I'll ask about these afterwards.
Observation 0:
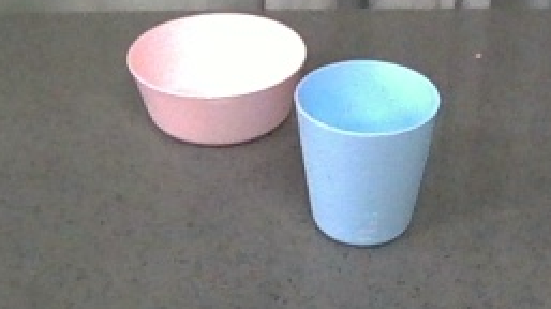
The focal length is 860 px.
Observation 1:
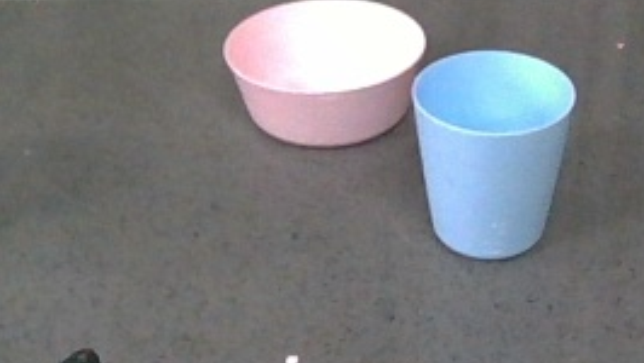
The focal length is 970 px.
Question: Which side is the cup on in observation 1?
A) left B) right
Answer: B

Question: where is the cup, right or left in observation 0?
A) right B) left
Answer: A

